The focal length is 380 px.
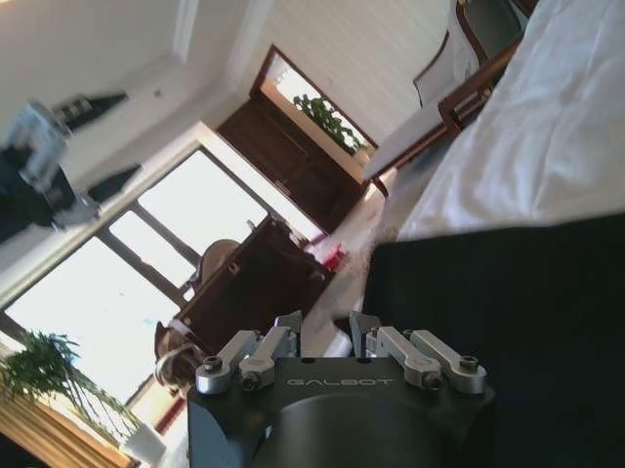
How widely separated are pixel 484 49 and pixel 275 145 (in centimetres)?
304.0

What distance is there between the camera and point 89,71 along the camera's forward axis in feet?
9.930

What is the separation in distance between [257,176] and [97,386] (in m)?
3.076

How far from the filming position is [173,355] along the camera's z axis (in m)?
3.312

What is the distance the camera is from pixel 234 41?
4.434m

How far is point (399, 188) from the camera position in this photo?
3.872m

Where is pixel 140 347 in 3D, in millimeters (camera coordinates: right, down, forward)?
(-2045, 1347, 4630)

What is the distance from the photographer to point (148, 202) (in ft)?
16.887

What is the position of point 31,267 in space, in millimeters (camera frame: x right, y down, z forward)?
(-3172, 351, 4350)

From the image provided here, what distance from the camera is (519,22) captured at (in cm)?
283.2

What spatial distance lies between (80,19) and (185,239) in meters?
3.049

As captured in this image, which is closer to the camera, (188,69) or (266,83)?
(188,69)

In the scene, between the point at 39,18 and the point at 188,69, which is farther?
the point at 188,69

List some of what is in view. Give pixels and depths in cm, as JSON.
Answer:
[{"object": "black fabric", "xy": [508, 321], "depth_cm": 29.1}]

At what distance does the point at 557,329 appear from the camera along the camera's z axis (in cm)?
25.1

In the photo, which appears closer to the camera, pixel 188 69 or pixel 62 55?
pixel 62 55

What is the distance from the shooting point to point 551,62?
2.178 ft

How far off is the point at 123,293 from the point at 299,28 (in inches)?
146.51
